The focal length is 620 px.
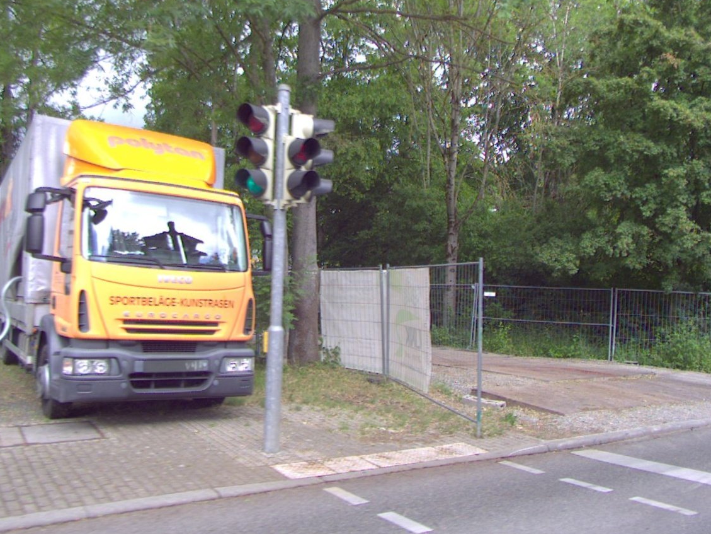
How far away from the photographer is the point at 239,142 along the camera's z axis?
18.9 ft

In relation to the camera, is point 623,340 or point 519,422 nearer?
point 519,422

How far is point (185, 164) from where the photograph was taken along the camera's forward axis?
23.9 ft

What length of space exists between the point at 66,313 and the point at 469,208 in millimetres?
15553

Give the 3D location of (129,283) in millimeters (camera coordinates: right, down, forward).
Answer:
(-2354, 160, 6252)

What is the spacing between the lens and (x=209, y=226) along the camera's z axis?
8160 millimetres

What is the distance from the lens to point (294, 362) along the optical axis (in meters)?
10.9

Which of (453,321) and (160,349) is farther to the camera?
(453,321)

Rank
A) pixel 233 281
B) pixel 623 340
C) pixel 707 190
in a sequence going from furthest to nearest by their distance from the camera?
pixel 623 340 → pixel 707 190 → pixel 233 281

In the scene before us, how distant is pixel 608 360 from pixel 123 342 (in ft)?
41.7

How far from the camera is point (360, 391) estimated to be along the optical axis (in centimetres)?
922

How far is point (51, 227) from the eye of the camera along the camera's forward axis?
7.48m

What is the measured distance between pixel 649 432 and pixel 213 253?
6.07 m

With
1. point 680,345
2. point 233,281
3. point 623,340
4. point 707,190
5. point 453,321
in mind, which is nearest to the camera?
point 233,281

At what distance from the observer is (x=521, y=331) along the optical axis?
58.2 feet

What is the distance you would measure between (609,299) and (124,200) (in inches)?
609

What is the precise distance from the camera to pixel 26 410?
274 inches

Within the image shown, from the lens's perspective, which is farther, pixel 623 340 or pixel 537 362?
pixel 623 340

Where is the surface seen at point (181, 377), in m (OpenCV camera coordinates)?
(-1.95, 1.19, 6.72)

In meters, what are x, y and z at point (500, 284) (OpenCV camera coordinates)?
(4.44, 0.52, 19.72)

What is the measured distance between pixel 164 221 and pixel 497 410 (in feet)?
17.0

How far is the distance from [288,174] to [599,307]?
15037 millimetres

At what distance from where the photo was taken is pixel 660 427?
28.3 ft
